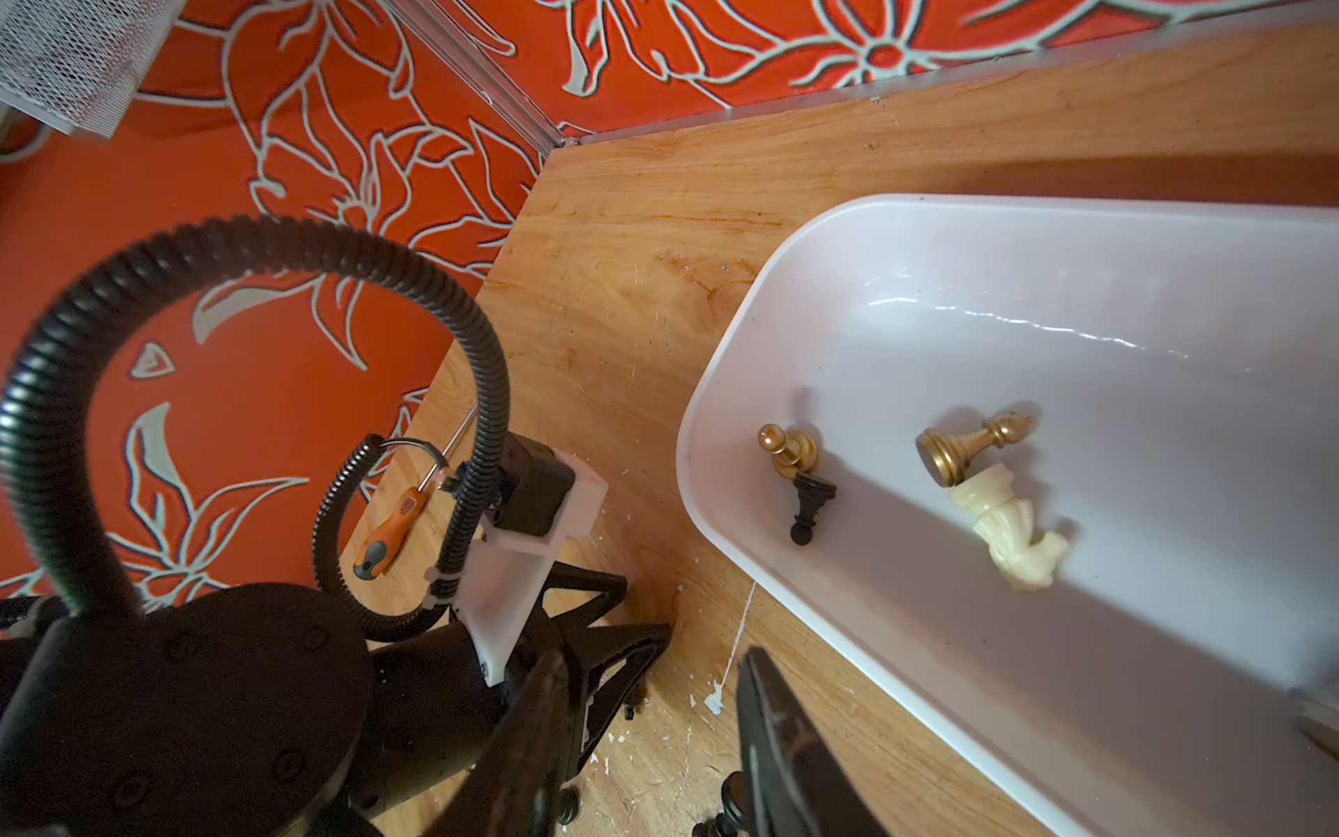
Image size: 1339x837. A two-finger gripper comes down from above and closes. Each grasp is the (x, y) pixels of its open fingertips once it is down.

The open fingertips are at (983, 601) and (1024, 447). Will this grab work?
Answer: No

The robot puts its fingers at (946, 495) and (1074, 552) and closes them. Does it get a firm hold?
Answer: No

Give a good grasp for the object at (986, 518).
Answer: [[957, 560], [1074, 499]]

